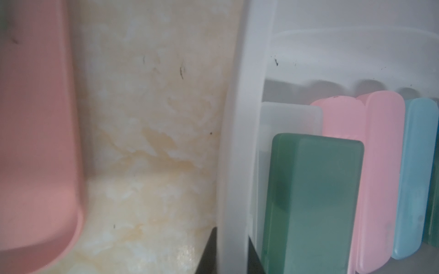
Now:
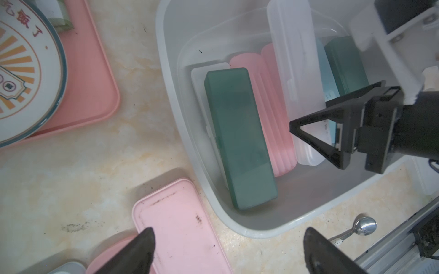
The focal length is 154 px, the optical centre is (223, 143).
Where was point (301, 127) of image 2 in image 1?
moved
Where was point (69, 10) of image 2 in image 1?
out of view
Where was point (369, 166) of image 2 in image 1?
moved
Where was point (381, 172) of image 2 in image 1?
moved
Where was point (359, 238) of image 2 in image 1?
out of view
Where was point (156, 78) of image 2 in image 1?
[169, 182]
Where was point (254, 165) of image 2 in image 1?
out of view
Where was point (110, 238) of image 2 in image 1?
out of view
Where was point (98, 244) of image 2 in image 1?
out of view
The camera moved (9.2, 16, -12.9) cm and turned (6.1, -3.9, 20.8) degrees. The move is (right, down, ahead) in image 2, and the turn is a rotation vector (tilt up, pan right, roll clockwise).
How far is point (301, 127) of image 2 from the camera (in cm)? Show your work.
Same point in image 1: it moved, so can't triangulate
Depth by eye ~ 20.3 cm
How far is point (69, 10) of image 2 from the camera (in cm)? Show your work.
Same point in image 1: out of view, so can't triangulate
Depth by eye ~ 23.2 cm
